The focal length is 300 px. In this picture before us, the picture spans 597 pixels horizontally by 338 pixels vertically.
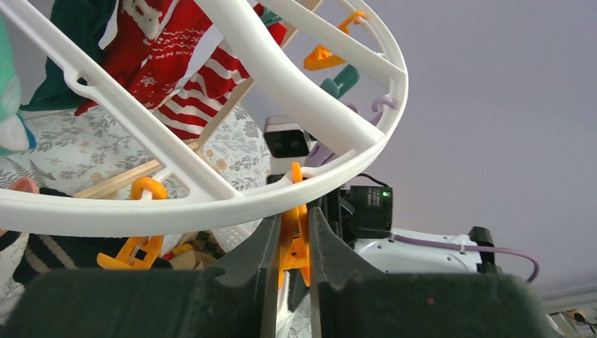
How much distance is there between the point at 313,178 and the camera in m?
0.132

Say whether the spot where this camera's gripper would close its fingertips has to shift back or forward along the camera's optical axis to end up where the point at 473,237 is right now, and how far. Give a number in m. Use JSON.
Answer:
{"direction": "forward", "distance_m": 0.283}

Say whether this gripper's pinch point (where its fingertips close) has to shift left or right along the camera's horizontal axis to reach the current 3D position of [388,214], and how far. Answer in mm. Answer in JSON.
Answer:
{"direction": "right", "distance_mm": 107}

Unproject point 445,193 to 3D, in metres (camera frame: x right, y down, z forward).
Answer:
(0.378, 0.054, 0.781)

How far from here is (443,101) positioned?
2.284ft

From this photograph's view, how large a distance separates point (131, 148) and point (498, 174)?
814mm

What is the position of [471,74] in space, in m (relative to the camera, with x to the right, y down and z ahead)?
(0.370, -0.212, 0.648)

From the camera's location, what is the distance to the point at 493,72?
62.7 centimetres

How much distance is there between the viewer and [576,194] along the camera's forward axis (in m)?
0.640

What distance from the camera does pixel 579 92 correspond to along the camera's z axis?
0.572m

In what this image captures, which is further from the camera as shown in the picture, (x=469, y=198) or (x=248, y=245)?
(x=469, y=198)

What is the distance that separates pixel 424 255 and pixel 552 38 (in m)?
0.502

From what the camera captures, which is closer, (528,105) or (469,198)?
(528,105)

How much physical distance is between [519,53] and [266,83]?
65.8 centimetres

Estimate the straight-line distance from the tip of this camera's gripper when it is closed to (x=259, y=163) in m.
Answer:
0.690

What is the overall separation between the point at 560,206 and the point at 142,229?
84.8 cm

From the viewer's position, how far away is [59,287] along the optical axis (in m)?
0.033

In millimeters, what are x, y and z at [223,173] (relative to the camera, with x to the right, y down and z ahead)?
(-185, 3, 733)

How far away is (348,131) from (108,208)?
109 mm

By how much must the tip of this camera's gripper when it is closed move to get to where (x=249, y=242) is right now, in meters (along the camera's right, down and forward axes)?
(-0.014, 0.003, -0.054)

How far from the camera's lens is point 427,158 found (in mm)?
767

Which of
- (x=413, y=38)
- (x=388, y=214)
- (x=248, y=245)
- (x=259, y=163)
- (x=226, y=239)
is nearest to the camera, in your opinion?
(x=248, y=245)

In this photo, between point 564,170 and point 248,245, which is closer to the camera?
point 248,245

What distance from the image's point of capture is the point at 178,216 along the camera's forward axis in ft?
0.348

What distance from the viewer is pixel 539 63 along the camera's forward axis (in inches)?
23.01

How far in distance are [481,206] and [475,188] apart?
0.174 ft

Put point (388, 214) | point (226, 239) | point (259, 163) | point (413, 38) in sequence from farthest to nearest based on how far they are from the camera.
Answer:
point (259, 163), point (413, 38), point (226, 239), point (388, 214)
